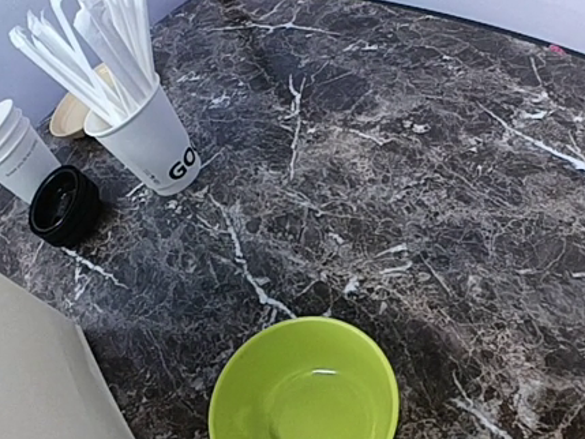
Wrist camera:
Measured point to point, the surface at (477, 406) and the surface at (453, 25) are 417 millimetres apart.
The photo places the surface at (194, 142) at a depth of 524 millimetres.
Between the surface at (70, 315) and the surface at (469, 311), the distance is 376 millimetres.
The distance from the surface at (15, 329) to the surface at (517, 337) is 347 millimetres.
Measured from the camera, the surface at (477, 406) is 252 millimetres away.
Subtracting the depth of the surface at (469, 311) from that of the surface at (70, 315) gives 144 millimetres.
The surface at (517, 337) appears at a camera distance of 268 millimetres.
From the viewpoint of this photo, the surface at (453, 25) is 485 millimetres away.
